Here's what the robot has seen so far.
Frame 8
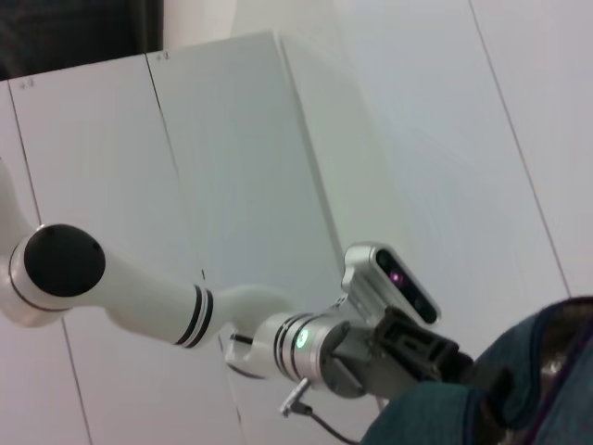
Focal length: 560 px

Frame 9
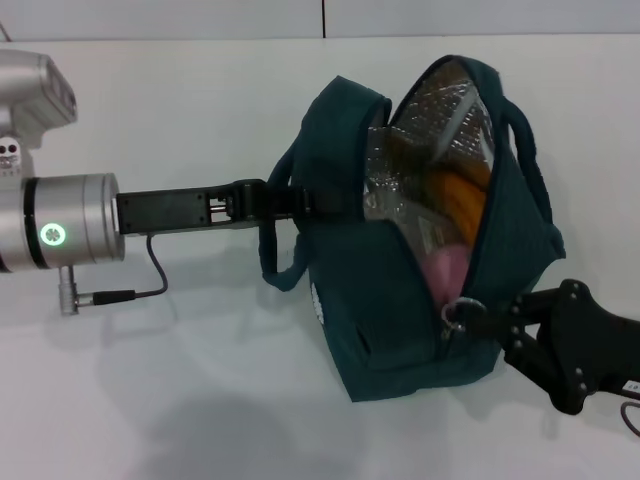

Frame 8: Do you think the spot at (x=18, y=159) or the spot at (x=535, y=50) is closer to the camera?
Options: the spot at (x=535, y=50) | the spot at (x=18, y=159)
the spot at (x=535, y=50)
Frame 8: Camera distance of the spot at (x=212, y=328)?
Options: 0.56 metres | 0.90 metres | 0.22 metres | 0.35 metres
0.56 metres
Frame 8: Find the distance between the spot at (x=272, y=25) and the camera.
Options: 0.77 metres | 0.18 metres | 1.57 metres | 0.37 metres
1.57 metres
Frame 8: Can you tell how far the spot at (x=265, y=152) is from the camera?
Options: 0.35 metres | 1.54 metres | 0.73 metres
1.54 metres
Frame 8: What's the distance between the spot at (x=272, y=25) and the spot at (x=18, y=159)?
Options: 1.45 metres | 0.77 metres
0.77 metres
